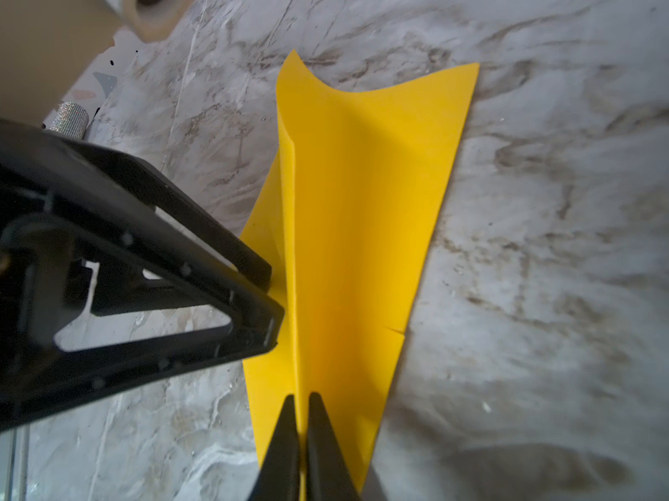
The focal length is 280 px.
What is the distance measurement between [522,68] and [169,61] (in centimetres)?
36.6

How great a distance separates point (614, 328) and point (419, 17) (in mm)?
146

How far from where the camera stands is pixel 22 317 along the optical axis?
58 millimetres

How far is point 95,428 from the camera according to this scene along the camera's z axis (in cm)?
15.6

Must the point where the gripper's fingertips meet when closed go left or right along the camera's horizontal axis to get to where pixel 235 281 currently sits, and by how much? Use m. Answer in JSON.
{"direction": "left", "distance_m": 0.017}

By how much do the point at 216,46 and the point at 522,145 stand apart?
28.4cm

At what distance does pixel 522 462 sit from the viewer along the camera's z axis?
3.00 inches

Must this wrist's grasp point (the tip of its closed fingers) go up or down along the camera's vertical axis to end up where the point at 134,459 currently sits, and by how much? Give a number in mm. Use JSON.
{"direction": "down", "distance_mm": 51}

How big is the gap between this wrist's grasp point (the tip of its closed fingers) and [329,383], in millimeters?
13

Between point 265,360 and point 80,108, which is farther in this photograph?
point 80,108

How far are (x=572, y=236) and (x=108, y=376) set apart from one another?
0.133m

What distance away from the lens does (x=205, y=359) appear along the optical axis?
0.079m

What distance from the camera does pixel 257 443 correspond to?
0.106 meters

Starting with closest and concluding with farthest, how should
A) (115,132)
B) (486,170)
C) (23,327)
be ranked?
(23,327) → (486,170) → (115,132)

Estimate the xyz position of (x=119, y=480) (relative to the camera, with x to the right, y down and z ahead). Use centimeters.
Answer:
(-11.1, 11.1, 13.3)

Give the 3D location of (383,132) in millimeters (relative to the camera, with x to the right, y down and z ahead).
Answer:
(20, -47, 121)

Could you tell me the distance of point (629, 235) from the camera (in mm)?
83

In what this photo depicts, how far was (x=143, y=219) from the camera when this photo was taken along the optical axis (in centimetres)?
6.4

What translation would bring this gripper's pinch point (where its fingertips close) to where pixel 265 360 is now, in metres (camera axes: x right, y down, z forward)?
(-0.017, -0.007, 0.020)

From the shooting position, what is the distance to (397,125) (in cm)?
12.1

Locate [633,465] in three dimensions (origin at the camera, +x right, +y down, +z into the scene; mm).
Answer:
(64, 44, 69)

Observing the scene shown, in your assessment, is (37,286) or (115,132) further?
(115,132)

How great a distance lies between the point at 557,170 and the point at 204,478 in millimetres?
168

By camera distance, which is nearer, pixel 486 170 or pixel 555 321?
pixel 555 321

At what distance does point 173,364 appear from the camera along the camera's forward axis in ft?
0.249

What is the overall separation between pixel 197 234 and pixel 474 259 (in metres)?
0.107

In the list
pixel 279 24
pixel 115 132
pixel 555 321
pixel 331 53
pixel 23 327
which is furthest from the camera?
pixel 115 132
